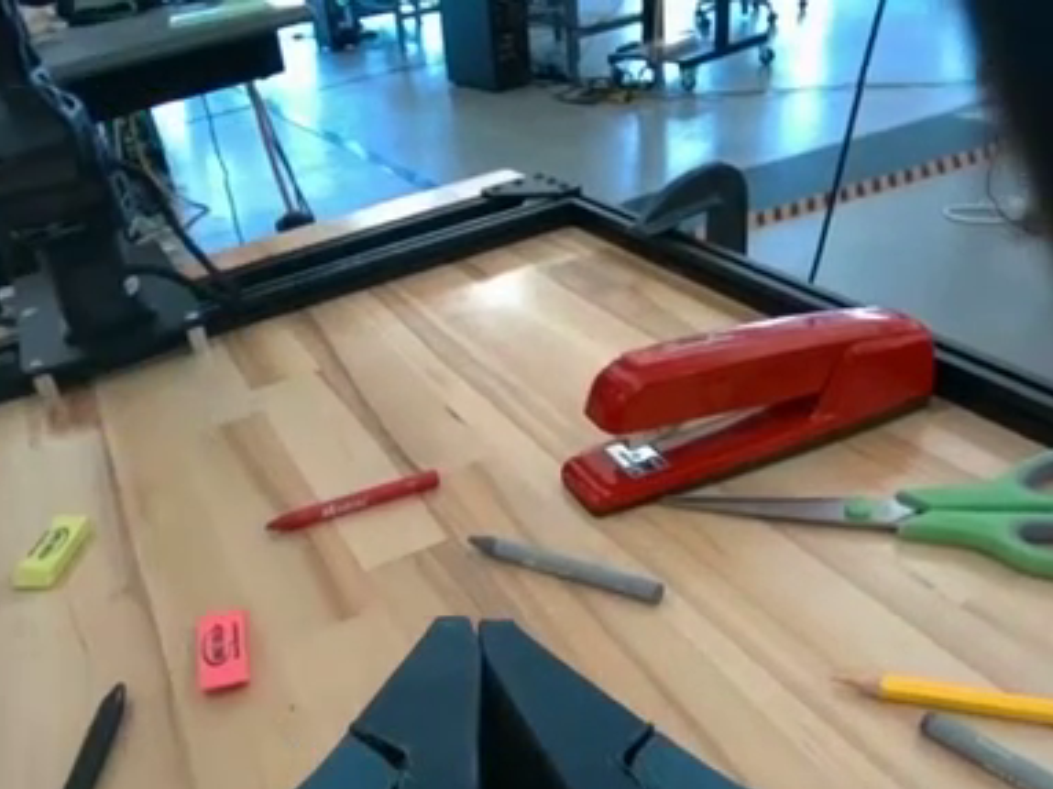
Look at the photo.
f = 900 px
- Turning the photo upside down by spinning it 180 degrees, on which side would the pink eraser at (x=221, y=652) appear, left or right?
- right
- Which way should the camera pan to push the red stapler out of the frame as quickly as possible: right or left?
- left
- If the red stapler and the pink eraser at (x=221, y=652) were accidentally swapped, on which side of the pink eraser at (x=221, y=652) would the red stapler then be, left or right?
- left
